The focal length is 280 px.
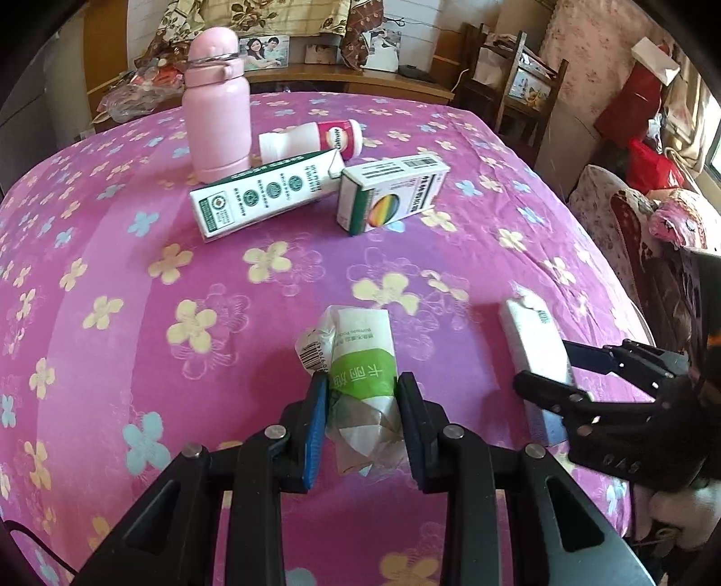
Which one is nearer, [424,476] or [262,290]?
[424,476]

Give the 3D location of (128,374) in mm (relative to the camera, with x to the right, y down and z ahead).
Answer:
(-148, 41, 127)

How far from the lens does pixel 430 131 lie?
1.345ft

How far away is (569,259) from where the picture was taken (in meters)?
0.265

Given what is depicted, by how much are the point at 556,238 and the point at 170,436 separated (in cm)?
43.0

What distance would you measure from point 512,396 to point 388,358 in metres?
0.108

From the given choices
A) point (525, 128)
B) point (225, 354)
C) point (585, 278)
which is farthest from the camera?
point (525, 128)

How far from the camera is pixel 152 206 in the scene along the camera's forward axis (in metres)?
0.211

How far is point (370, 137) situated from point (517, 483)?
1.365 feet

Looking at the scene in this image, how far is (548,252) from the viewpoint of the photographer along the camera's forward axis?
260 millimetres

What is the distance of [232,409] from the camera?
0.133m

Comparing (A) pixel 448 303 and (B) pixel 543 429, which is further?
(A) pixel 448 303

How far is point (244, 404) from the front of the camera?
5.33 inches

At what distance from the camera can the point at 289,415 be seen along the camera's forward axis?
8.7 cm

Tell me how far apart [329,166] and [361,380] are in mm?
162

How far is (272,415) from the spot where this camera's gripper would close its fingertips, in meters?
0.051

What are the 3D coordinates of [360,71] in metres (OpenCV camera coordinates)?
(0.004, -1.202, 1.011)

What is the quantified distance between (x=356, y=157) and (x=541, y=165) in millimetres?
1599

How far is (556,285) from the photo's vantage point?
23.2cm

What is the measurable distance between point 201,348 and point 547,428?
221 mm

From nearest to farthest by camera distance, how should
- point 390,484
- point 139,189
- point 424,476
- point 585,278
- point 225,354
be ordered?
point 424,476
point 390,484
point 225,354
point 139,189
point 585,278

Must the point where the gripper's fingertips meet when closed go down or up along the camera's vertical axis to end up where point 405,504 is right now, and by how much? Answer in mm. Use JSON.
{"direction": "down", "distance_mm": 67}

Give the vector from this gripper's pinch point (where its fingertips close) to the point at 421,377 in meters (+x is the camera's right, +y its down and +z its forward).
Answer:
(0.037, 0.006, 0.029)

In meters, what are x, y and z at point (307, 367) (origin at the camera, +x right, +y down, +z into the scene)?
(-0.025, 0.027, 0.128)

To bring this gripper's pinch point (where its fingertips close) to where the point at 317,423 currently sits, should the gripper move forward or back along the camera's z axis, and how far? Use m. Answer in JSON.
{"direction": "back", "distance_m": 0.046}

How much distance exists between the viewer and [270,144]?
0.236m

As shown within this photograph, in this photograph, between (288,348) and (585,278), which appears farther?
(585,278)
